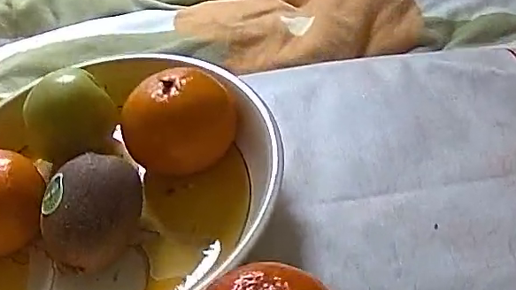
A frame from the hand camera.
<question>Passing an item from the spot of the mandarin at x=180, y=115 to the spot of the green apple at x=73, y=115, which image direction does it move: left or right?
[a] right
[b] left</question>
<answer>[b]</answer>
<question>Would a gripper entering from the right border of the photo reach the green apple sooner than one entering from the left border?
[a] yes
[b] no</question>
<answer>[b]</answer>
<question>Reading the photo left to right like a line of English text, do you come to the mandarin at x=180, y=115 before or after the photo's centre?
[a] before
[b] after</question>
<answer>[a]</answer>
